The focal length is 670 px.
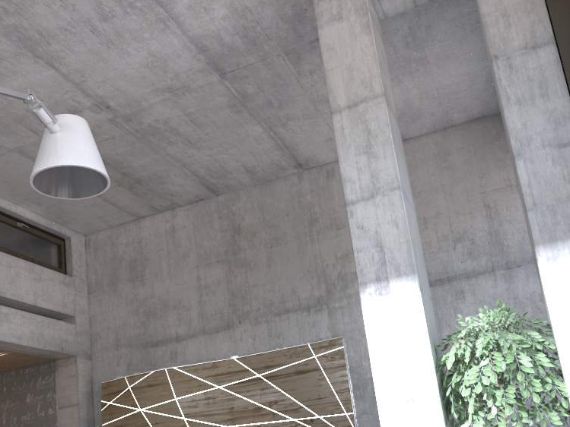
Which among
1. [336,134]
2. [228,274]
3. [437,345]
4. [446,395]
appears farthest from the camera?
[228,274]

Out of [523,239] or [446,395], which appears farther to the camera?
[523,239]

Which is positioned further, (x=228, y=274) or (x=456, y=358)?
(x=228, y=274)

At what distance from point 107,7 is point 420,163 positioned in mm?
4182

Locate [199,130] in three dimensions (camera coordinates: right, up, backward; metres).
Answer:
(-0.95, 0.91, -7.67)

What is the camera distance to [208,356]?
28.1 feet

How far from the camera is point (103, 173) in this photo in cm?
387

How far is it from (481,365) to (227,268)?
17.2ft

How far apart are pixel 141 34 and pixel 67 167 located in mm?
2674

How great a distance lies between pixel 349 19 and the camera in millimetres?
5250

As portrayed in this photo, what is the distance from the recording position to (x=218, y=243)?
905 centimetres

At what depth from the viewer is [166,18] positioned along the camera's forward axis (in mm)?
5959

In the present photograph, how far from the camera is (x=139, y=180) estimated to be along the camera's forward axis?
8577mm

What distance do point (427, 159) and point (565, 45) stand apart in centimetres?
380

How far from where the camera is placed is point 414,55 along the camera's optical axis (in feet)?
22.7

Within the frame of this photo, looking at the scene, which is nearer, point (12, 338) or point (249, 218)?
point (12, 338)

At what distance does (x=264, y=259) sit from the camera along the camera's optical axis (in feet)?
28.6

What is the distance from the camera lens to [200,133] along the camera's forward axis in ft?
25.4

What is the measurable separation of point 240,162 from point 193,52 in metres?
2.24

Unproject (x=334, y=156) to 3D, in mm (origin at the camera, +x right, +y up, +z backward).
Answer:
(626, 700, -8676)

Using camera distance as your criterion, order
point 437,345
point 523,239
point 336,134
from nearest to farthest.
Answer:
1. point 437,345
2. point 336,134
3. point 523,239

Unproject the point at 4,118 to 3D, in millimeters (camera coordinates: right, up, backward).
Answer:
(-2844, 944, -6974)

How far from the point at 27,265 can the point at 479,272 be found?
18.4ft
